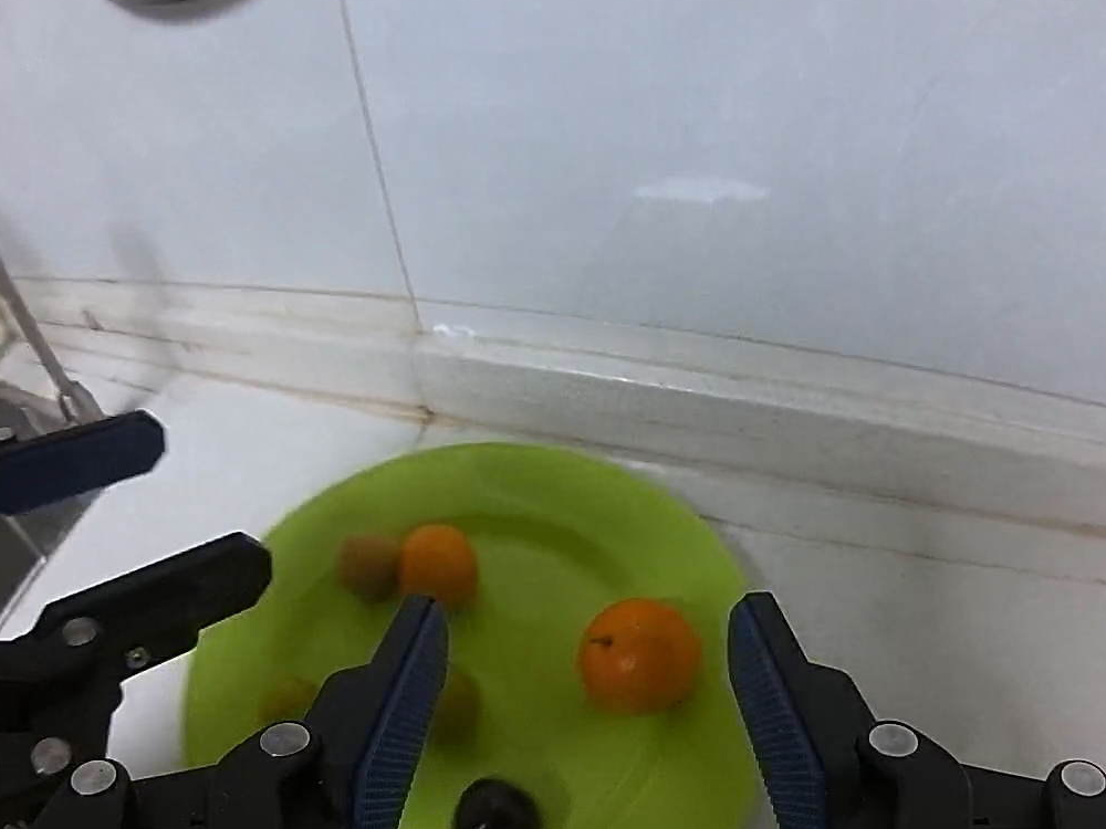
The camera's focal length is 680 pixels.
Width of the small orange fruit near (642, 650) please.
My estimate is 3.9 centimetres.
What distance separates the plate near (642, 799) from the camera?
It's 19.2 centimetres away.
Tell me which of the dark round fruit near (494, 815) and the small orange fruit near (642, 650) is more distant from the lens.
The more distant is the small orange fruit.
